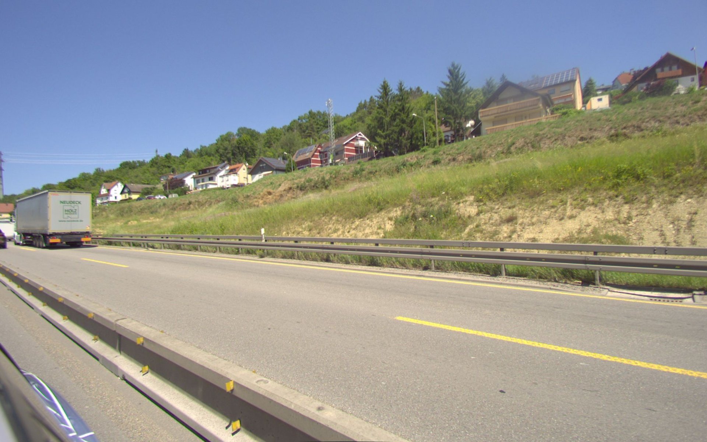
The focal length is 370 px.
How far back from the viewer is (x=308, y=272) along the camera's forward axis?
37.3ft

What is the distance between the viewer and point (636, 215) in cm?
1164

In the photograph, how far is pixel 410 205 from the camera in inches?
713

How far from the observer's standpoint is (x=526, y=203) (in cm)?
1433

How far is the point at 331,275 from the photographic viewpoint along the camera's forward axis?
1044 cm

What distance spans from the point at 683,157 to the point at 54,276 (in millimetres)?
20871

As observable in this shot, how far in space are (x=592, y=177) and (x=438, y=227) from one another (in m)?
5.90

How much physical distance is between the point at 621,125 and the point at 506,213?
2146cm

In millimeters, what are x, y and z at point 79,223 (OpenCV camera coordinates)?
(-18756, 244, 25647)

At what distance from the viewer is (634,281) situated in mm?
7869

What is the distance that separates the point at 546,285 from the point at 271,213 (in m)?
19.2

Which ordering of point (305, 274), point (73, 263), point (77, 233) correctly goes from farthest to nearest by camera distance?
1. point (77, 233)
2. point (73, 263)
3. point (305, 274)

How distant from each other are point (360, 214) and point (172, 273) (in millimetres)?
10147

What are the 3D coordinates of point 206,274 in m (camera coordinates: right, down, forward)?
(-4.29, 1.61, 11.12)

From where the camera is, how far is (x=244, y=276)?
1060 cm

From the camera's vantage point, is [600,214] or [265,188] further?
[265,188]

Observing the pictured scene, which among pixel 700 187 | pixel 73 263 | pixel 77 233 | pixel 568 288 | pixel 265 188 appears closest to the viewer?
pixel 568 288

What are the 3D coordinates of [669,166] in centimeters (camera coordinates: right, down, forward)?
(1085, -176, 1240)

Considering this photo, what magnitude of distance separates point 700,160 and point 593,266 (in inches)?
330

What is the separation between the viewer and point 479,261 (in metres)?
9.41

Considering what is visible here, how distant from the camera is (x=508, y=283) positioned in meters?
8.29

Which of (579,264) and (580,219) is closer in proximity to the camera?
(579,264)

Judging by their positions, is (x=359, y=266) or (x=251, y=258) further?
(x=251, y=258)
